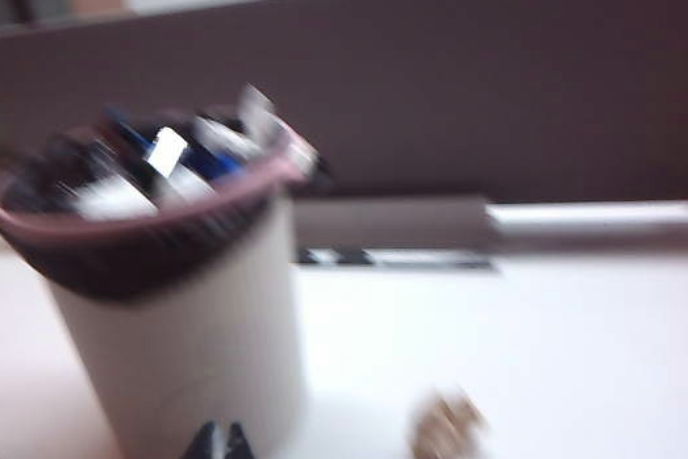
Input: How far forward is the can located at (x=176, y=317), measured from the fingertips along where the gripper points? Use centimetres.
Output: 25.5 centimetres
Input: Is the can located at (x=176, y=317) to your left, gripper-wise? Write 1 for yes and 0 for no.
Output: 1
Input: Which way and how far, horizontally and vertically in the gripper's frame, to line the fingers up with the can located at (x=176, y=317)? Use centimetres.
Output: 6.6 centimetres left, 21.6 centimetres down
